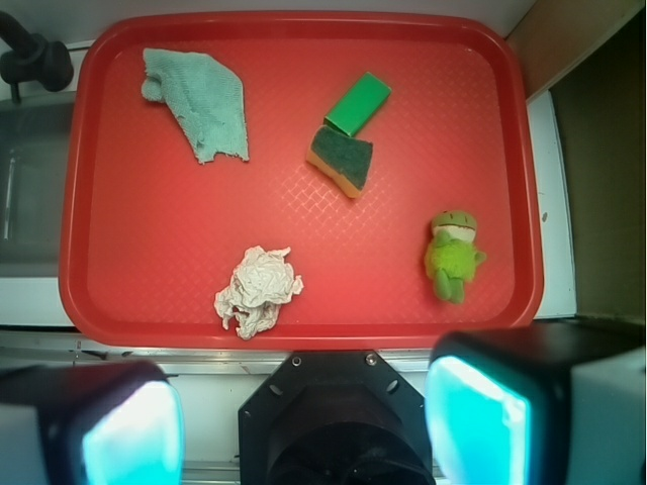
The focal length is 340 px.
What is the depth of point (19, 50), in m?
0.254
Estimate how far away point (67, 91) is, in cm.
29.0
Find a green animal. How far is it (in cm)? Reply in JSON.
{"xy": [452, 257], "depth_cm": 25.5}
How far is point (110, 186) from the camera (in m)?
0.282
